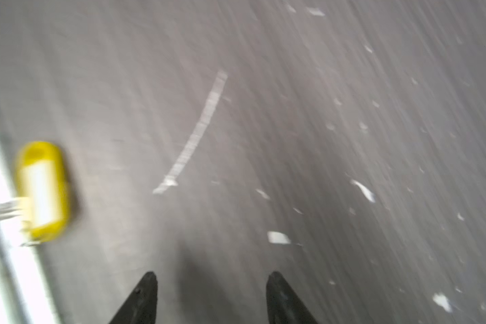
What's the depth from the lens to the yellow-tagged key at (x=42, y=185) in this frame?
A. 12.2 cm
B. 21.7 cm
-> A
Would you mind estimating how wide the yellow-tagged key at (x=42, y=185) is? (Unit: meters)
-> 0.025 m
